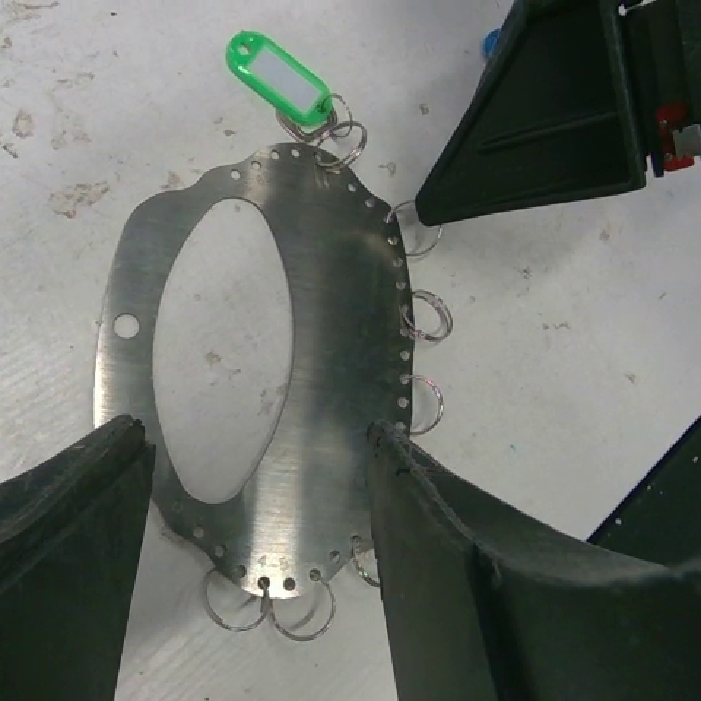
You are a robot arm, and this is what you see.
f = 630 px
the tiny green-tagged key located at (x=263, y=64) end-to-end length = 5.0cm
